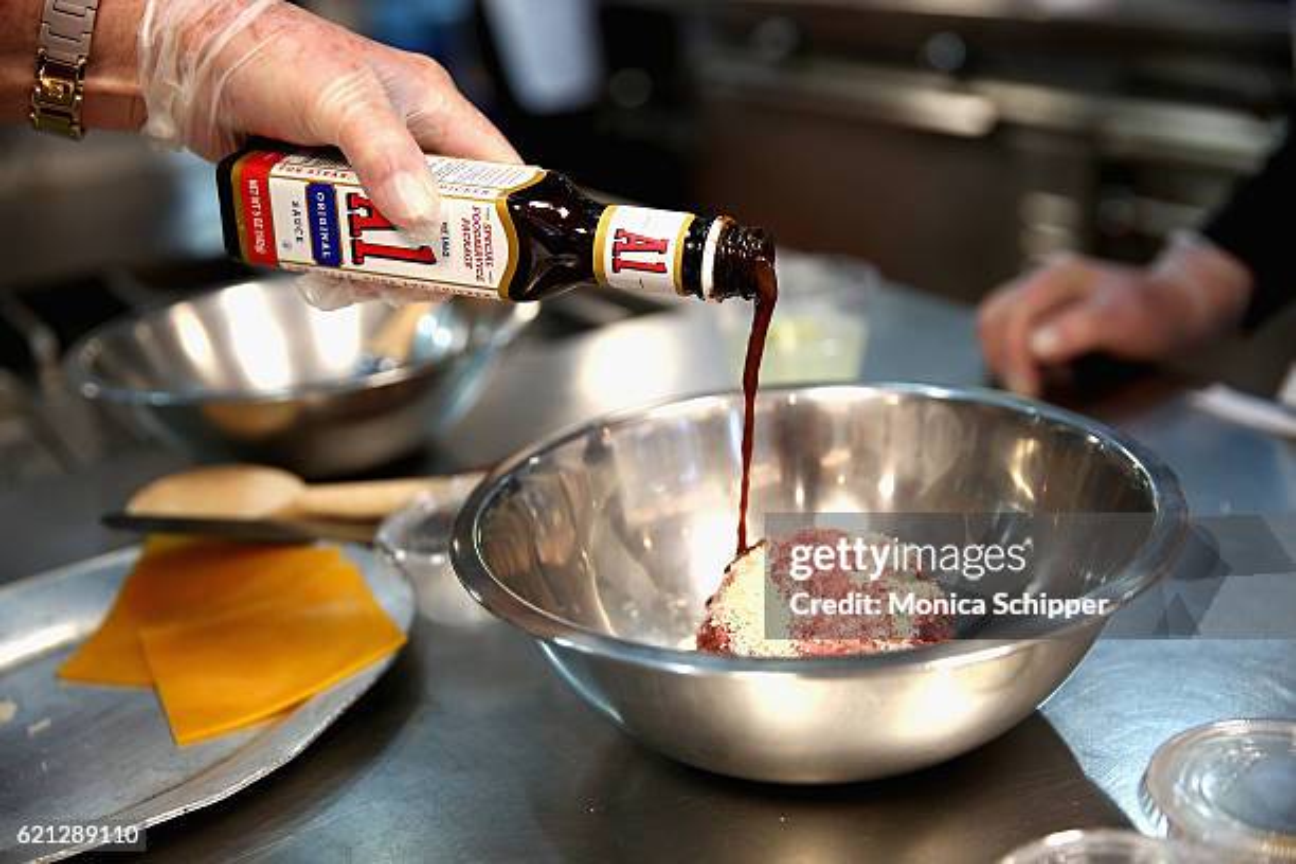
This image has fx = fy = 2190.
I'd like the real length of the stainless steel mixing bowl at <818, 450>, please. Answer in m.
Approx. 0.230 metres
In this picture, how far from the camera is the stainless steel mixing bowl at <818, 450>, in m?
Approx. 0.746 metres
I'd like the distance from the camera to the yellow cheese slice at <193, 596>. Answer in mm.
Approx. 769 millimetres
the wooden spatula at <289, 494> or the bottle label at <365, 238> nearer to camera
The bottle label
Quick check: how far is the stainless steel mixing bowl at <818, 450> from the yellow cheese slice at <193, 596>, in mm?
Approx. 225 millimetres
